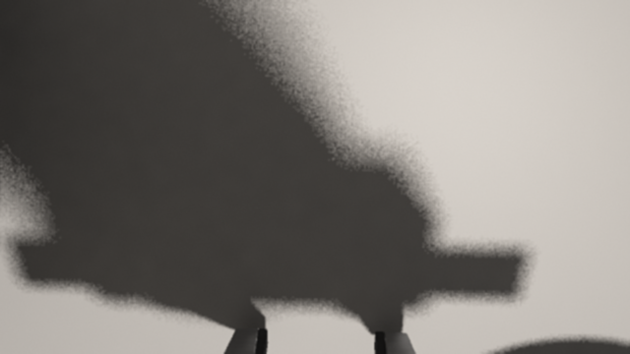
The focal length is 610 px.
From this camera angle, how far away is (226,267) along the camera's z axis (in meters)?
0.138

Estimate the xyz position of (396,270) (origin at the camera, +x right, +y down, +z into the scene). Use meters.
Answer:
(0.018, 0.021, 0.138)

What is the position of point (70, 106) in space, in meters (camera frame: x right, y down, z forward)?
(-0.047, -0.014, 0.119)

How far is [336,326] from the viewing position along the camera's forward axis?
0.483ft

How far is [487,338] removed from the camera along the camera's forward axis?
14.8cm

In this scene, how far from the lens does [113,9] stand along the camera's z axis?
10.8cm

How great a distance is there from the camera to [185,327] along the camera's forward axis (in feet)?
0.488

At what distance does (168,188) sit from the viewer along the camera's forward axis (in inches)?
5.03

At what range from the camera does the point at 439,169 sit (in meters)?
0.124

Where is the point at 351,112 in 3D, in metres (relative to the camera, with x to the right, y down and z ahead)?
(0.007, -0.012, 0.118)

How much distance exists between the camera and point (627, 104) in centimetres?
11.5

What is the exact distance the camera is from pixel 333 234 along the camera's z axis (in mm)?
133
